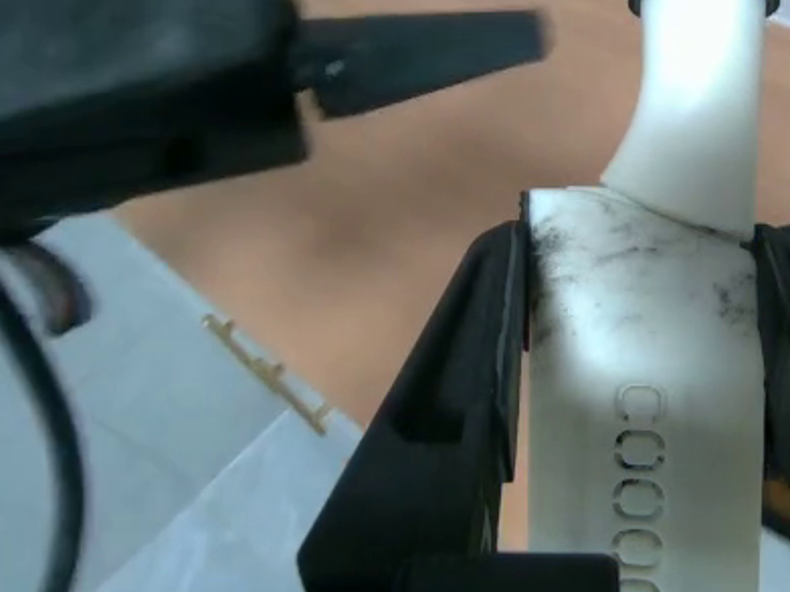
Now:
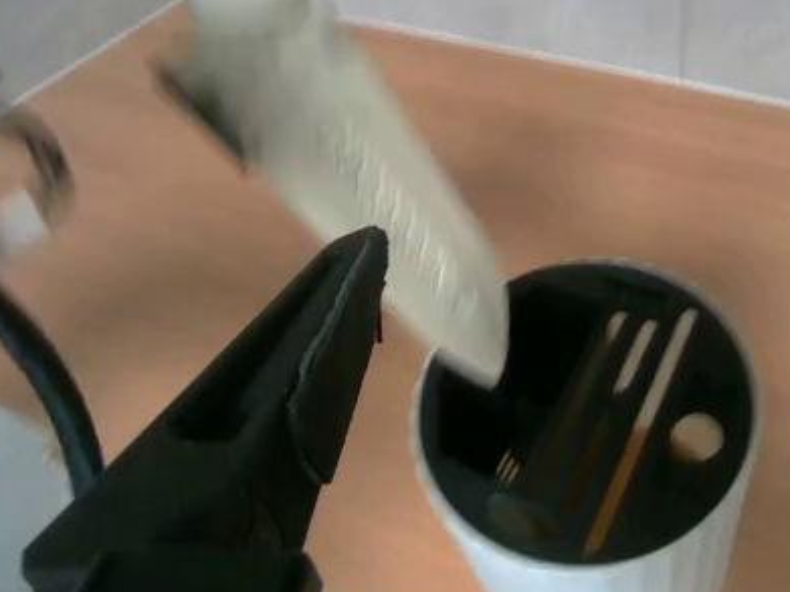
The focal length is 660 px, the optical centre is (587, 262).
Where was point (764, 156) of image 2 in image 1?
out of view
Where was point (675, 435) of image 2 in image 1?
out of view
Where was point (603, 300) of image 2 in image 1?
out of view
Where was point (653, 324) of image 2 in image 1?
out of view
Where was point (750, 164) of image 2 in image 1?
out of view
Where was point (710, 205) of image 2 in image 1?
out of view
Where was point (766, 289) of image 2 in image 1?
out of view
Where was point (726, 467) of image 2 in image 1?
out of view
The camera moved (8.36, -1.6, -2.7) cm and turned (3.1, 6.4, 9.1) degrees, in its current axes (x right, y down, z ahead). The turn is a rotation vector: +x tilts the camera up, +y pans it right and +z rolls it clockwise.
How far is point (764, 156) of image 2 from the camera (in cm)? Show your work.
Same point in image 1: out of view, so can't triangulate
Depth by eye ≈ 68.5 cm
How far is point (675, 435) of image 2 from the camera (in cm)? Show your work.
Same point in image 1: out of view, so can't triangulate
Depth by eye ≈ 28.0 cm
